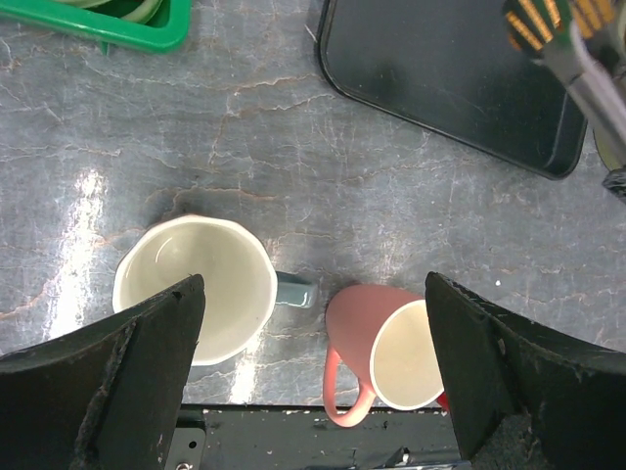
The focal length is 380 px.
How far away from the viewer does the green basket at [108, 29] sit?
approx. 217 mm
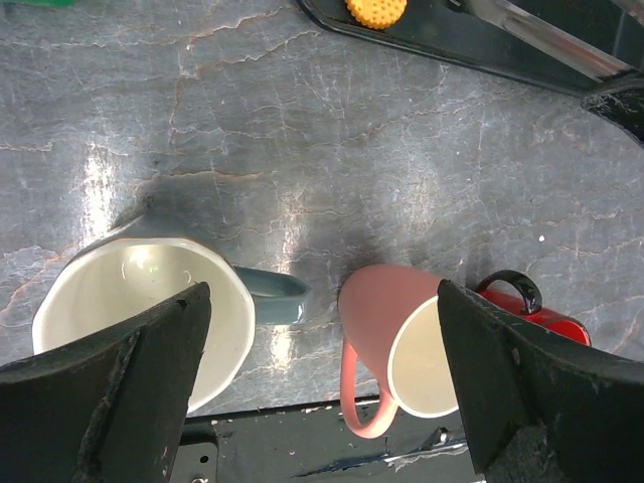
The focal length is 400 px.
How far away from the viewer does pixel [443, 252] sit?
approx. 347 mm
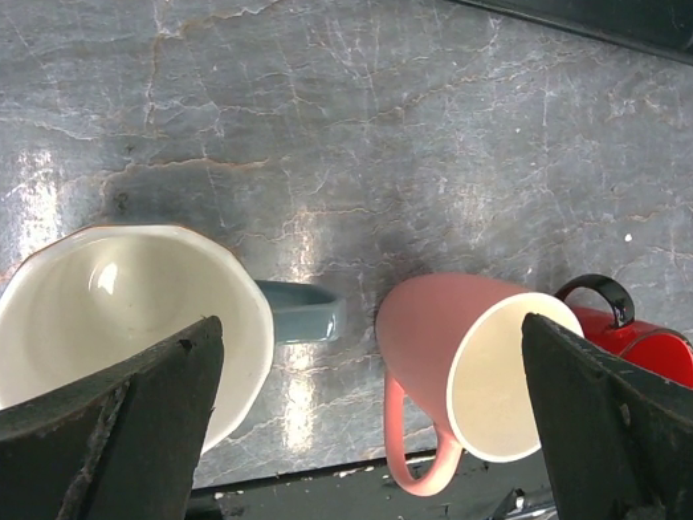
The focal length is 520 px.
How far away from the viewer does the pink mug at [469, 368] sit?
approx. 282 mm
